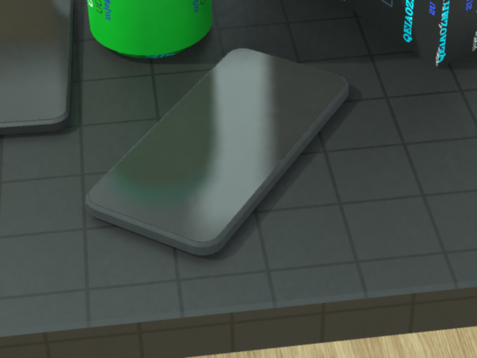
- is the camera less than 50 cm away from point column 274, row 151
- no
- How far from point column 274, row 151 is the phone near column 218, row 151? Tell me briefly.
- ~2.8 cm
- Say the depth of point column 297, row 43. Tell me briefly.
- Depth: 69.8 cm.
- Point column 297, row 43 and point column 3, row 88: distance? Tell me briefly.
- 16.9 cm
